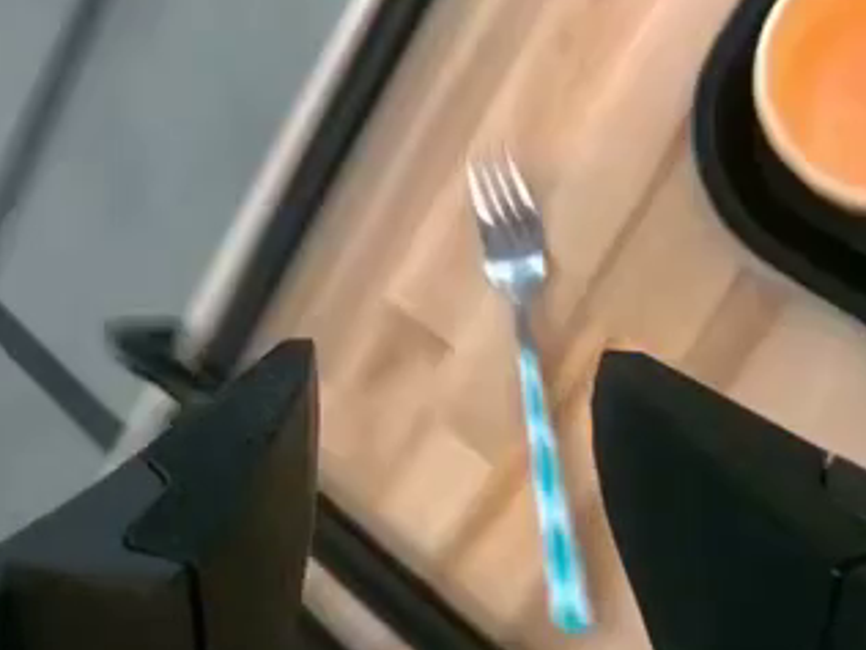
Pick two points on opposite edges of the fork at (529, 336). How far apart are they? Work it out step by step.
True span ≈ 20.6 cm
Edge pixels: (497, 164), (585, 630)
Span in the image = √((585 - 497)² + (630 - 164)²) = 474 px
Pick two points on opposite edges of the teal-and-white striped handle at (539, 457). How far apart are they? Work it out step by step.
True span ≈ 12.0 cm
Edge pixels: (519, 353), (575, 633)
Span in the image = √((575 - 519)² + (633 - 353)²) = 286 px
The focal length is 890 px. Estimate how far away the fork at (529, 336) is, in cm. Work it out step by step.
Depth = focal length · true span / span in the image = 890 · 20.6 / 474 = 38.7 cm
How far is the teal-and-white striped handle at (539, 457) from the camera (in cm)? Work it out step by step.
Depth = focal length · true span / span in the image = 890 · 12.0 / 286 = 37.3 cm
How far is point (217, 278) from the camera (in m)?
0.472
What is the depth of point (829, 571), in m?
0.059
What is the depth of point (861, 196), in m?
0.264
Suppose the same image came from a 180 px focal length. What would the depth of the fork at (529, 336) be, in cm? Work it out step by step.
Depth = focal length · true span / span in the image = 180 · 20.6 / 474 = 7.8 cm
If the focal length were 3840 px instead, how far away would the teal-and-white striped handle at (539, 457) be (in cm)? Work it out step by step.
Depth = focal length · true span / span in the image = 3840 · 12.0 / 286 = 161.1 cm
